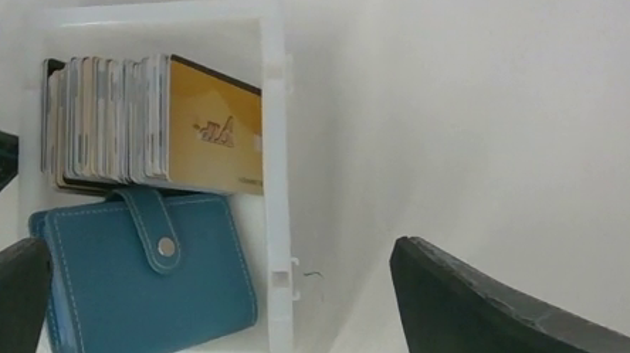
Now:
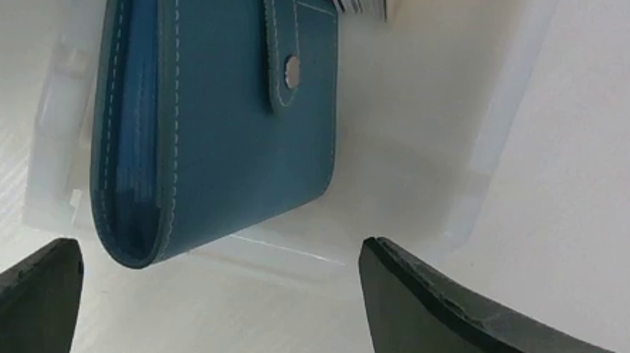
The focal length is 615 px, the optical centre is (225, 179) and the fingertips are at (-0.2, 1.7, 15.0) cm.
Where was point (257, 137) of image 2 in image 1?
[155, 292]
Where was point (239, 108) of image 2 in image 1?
[131, 279]
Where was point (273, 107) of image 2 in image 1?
[157, 271]
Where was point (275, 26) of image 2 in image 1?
[143, 224]
